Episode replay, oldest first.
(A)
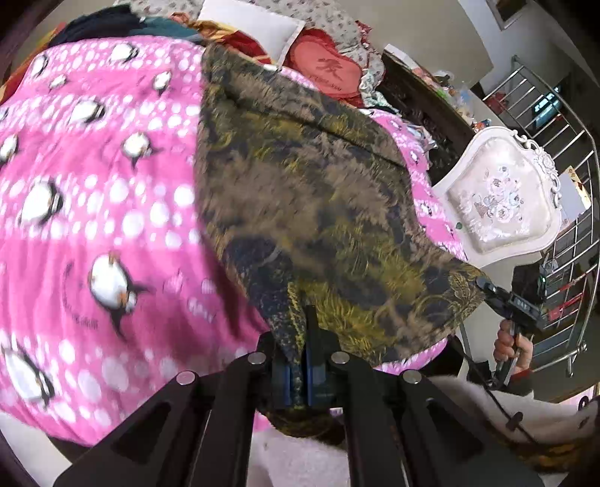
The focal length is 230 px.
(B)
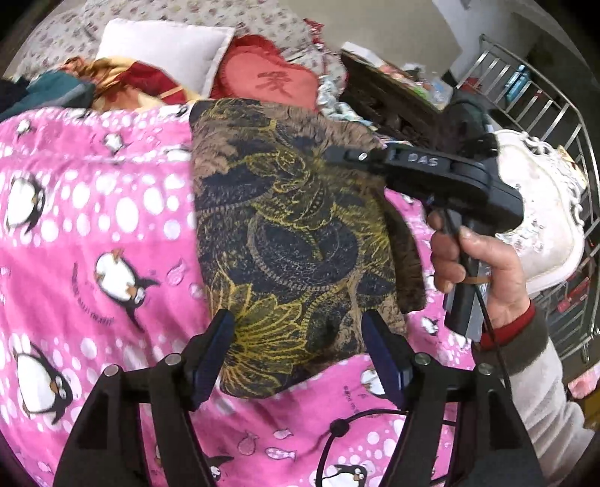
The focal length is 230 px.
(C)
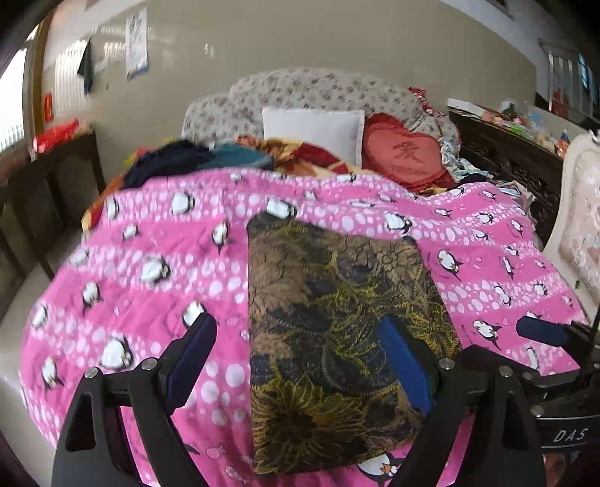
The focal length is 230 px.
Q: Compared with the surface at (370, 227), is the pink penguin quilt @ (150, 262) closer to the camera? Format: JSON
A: {"estimate": true}
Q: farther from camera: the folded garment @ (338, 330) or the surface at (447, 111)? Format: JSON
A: {"estimate": "surface at (447, 111)"}
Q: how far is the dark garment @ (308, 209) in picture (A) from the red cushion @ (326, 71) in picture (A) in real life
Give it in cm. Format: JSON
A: {"estimate_cm": 80.8}
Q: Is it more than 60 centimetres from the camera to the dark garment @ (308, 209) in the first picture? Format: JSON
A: {"estimate": false}
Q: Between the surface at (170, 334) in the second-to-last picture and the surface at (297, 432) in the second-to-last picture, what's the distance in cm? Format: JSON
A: {"estimate_cm": 11.9}
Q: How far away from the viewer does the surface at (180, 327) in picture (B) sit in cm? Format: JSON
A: {"estimate_cm": 14.7}
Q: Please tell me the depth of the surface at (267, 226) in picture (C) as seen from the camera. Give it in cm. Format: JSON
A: {"estimate_cm": 28.8}
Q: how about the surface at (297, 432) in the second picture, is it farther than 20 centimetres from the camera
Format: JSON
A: {"estimate": false}
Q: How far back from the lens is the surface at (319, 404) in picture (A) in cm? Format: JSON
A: {"estimate_cm": 6.4}
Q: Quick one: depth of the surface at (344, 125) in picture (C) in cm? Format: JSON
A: {"estimate_cm": 77.9}
